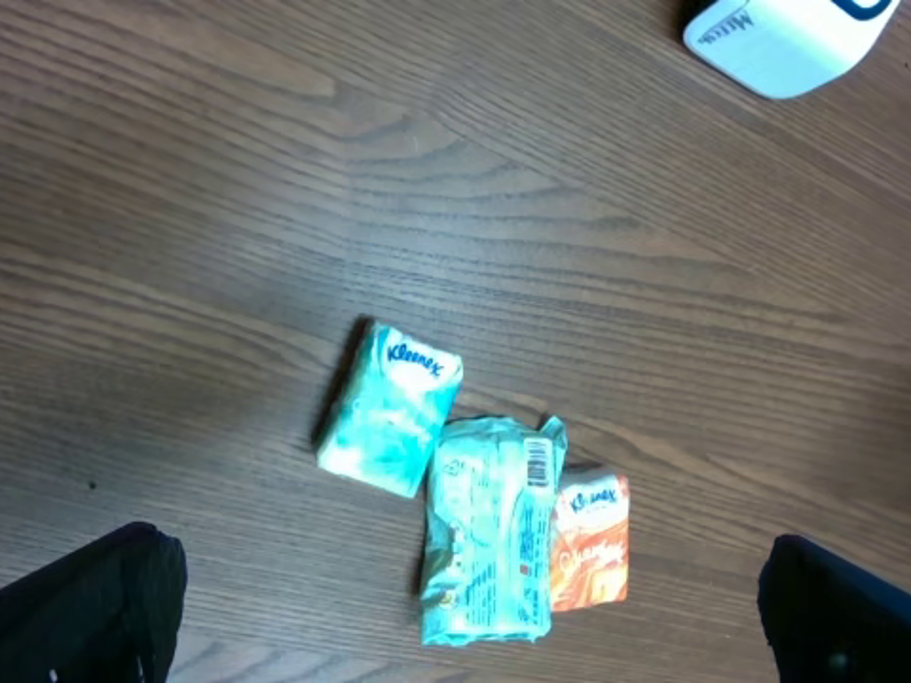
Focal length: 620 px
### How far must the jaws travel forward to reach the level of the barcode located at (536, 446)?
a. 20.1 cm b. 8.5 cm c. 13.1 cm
a. 20.1 cm

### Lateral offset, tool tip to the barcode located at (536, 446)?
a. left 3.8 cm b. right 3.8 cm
b. right 3.8 cm

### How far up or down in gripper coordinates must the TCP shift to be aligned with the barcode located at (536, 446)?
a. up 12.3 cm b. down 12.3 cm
b. down 12.3 cm

